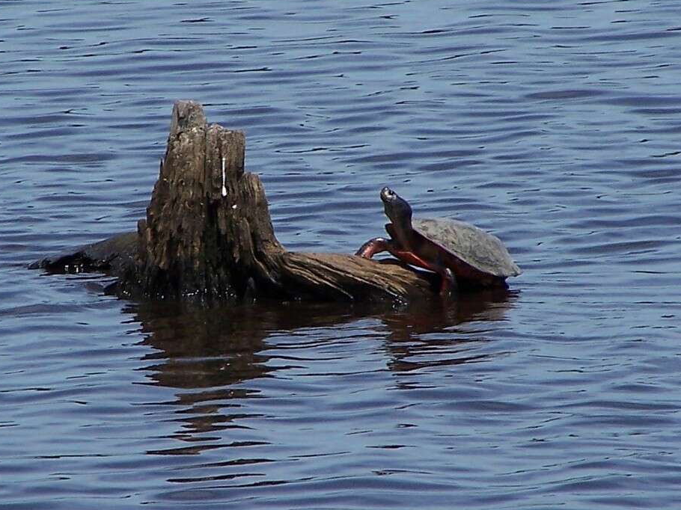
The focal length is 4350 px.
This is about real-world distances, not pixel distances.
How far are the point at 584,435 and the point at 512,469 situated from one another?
2.58 feet

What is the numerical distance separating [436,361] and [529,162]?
22.3ft

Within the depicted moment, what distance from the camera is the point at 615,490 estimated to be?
1666 cm

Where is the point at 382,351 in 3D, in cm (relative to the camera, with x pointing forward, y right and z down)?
(2093, 20, 46)

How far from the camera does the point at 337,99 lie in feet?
99.0

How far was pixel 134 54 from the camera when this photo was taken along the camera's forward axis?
33.1 m

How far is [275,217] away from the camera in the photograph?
25.2 metres

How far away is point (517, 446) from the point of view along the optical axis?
1778cm

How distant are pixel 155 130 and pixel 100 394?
9.89 m

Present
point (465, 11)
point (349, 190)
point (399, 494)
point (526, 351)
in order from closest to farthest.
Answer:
1. point (399, 494)
2. point (526, 351)
3. point (349, 190)
4. point (465, 11)

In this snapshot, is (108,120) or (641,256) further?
(108,120)

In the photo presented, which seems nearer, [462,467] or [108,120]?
[462,467]

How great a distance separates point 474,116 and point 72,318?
764 cm

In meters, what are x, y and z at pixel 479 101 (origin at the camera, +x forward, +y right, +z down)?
(29.92, 0.95, -1.06)

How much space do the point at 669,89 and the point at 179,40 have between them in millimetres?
5082

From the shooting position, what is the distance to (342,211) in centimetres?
2522

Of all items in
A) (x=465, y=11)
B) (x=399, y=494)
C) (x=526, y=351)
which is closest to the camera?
(x=399, y=494)

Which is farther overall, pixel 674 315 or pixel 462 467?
pixel 674 315

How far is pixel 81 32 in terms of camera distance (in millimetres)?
34660

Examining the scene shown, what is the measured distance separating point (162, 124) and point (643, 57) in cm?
412

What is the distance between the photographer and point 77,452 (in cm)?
1786

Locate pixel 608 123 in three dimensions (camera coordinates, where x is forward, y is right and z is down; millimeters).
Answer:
(28653, 1764, -863)

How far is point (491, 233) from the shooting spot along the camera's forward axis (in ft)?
75.5
